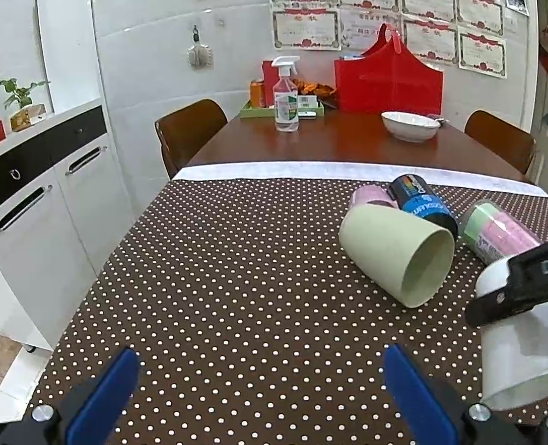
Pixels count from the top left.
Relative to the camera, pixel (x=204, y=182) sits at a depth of 54.8 centimetres.
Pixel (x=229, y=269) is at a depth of 33.1 centimetres.
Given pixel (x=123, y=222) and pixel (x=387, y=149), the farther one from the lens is pixel (x=123, y=222).
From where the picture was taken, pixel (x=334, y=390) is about 20.3 centimetres away.
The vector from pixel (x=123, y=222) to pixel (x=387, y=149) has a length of 134.8 centimetres.
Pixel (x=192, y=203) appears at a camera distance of 47.7 centimetres.
